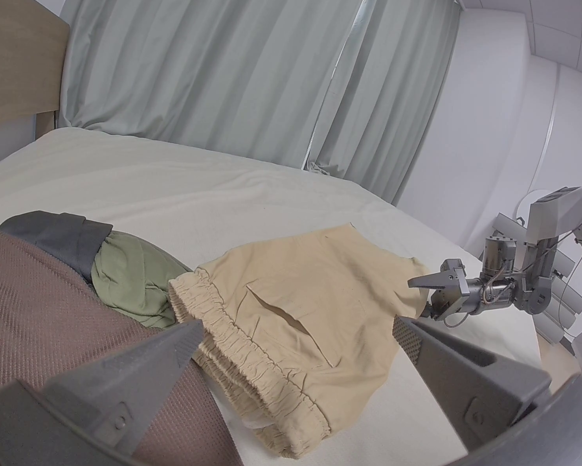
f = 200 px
estimated depth of the spot at (x=334, y=78) (centimeters):
107.8
the spot at (x=401, y=323) z-depth (centimeters):
8.9
viewer distance to the spot at (x=316, y=78) (centimeters):
103.4
camera-nearest of the spot at (x=309, y=398) and the spot at (x=369, y=45):
spot at (x=309, y=398)
the spot at (x=323, y=114) range from camera (centimeters):
121.2
depth of the spot at (x=386, y=184) (centimeters):
189.5
range the spot at (x=316, y=78) to the spot at (x=386, y=184) (centimeters):
126.7
Distance (the spot at (x=369, y=45), the spot at (x=401, y=323)) (centimeters):
166.3
